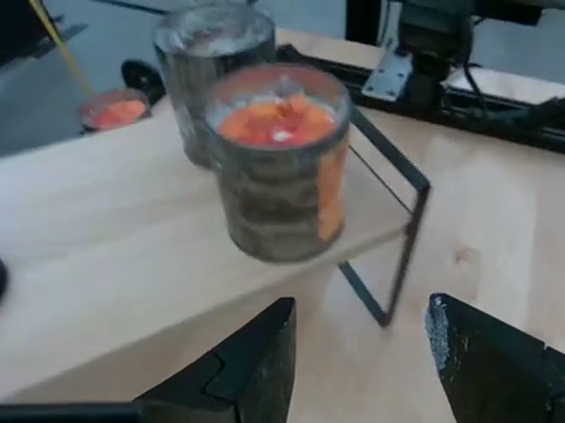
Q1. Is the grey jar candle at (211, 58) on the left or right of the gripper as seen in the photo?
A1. left

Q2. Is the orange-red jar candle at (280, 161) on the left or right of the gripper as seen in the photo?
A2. left

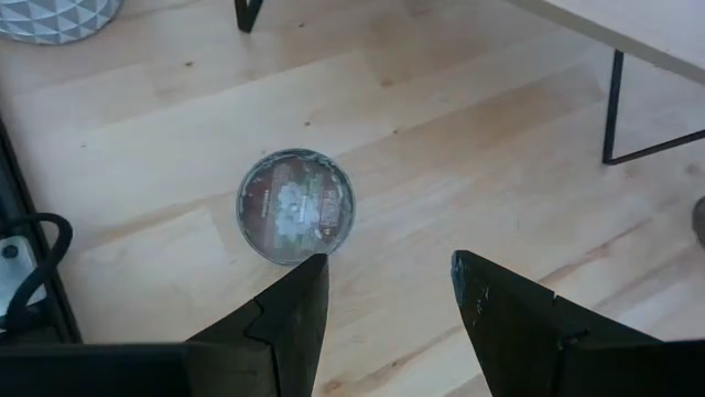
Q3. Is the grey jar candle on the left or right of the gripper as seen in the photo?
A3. left

